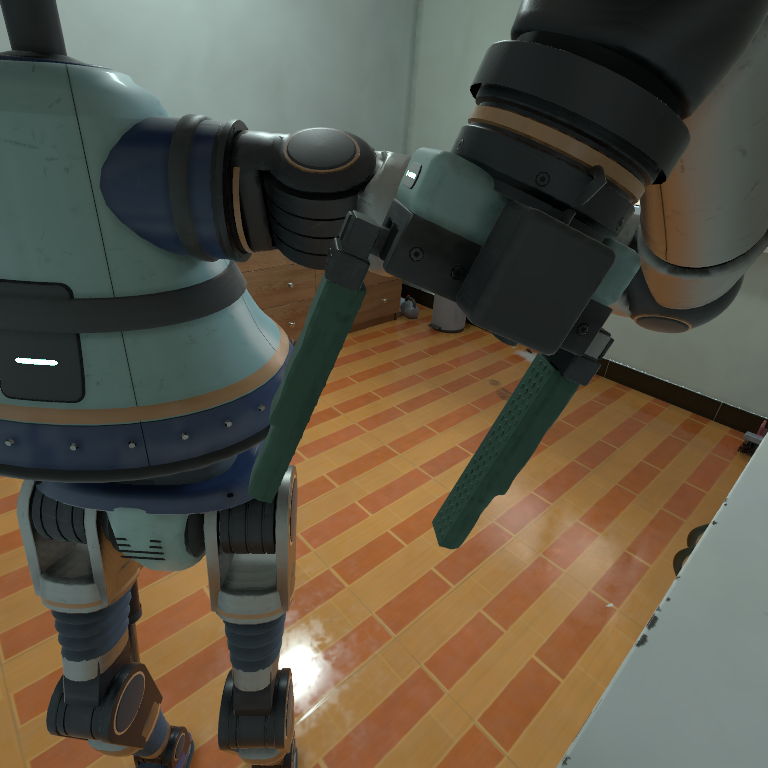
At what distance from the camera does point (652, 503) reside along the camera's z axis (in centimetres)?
202.1

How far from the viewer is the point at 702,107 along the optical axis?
175mm

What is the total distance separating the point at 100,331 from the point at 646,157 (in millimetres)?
415

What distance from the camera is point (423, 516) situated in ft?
6.115

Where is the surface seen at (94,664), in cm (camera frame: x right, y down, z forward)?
(-43.8, 42.4, 73.7)

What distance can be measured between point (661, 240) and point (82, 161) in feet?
1.329

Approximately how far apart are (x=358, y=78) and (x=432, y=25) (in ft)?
2.018

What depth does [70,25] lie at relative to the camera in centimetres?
206.2

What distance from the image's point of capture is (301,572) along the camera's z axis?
1601 millimetres

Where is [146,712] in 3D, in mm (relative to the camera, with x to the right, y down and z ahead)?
(-423, 585, 867)

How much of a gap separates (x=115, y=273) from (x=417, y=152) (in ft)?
1.092

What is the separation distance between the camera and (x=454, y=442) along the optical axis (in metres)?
2.304

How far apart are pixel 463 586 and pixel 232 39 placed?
9.217 feet

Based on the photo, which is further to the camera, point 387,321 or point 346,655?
point 387,321

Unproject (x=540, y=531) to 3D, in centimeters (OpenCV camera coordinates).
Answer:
(59.0, 55.6, 183.7)

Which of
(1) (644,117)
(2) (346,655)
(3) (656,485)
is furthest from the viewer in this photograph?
(3) (656,485)

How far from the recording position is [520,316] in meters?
0.144

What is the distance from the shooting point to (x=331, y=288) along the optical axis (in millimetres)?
165

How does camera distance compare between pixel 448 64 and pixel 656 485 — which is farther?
pixel 448 64

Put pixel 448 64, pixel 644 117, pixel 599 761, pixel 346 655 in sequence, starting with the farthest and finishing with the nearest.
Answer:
pixel 448 64
pixel 346 655
pixel 599 761
pixel 644 117

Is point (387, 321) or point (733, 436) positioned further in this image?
point (387, 321)

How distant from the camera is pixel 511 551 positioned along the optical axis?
5.714ft

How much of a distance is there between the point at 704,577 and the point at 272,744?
696 millimetres
